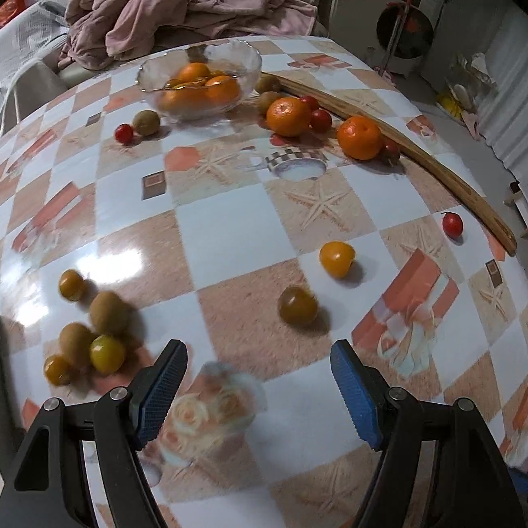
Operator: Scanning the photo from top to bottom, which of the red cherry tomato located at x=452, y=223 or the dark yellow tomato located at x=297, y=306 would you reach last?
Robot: the dark yellow tomato
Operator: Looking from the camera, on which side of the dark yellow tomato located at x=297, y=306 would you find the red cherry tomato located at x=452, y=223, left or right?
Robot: right
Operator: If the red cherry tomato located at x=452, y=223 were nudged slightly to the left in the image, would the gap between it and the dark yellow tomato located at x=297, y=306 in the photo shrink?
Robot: yes
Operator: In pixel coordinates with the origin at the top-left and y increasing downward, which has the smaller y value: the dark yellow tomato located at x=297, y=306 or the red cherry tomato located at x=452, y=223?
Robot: the red cherry tomato
